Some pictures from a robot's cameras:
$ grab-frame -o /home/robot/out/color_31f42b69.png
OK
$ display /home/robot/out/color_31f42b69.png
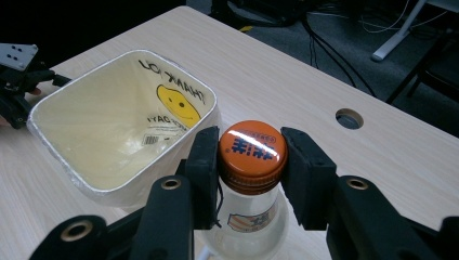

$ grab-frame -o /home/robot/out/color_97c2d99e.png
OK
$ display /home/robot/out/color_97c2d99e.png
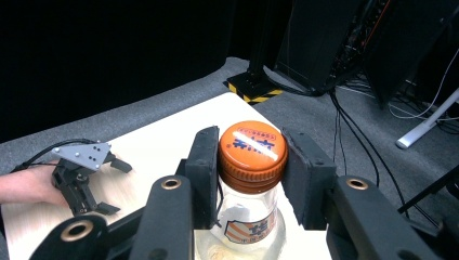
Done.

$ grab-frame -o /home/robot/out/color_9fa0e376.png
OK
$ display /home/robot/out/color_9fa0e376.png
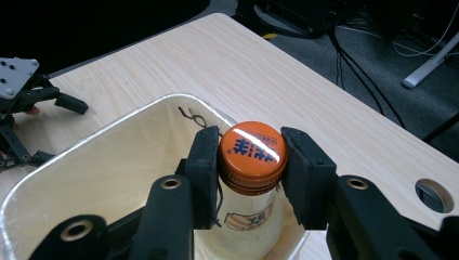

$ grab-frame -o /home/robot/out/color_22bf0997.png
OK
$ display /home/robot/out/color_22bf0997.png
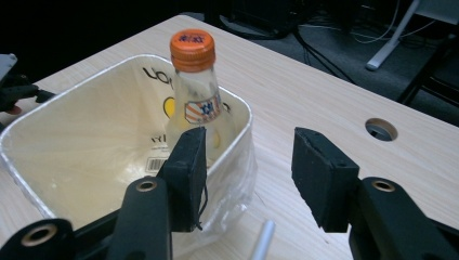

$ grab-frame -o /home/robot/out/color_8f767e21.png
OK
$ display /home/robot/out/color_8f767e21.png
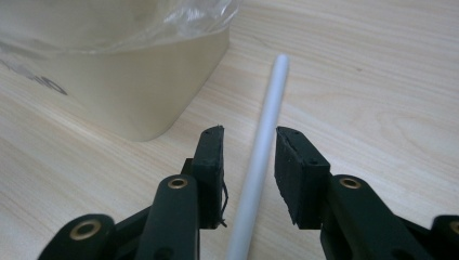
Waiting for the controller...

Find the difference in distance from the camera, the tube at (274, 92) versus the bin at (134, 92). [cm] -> Close to 5.6 centimetres.
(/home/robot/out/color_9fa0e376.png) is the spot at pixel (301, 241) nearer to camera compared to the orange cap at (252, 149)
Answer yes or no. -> no
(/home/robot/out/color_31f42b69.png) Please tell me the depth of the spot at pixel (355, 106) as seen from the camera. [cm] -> About 44.5 centimetres.
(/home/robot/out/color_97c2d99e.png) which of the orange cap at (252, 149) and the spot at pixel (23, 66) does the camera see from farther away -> The spot at pixel (23, 66).
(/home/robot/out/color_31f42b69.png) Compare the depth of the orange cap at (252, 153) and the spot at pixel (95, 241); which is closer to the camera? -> Going with the spot at pixel (95, 241).
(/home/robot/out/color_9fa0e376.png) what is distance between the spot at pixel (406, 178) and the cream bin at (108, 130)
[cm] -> Somewhere around 39.0 centimetres.
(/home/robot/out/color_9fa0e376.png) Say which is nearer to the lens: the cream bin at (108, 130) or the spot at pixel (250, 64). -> I'd say the cream bin at (108, 130).
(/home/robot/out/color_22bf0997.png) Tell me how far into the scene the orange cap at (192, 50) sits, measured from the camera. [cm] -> I'd estimate 13.6 centimetres.
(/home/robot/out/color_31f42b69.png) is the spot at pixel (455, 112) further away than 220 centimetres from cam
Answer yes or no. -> no
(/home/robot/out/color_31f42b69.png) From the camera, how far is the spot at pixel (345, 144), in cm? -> The spot at pixel (345, 144) sits about 39.4 centimetres away.
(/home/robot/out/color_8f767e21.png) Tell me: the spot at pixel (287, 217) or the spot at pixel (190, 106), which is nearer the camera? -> The spot at pixel (287, 217) is closer to the camera.
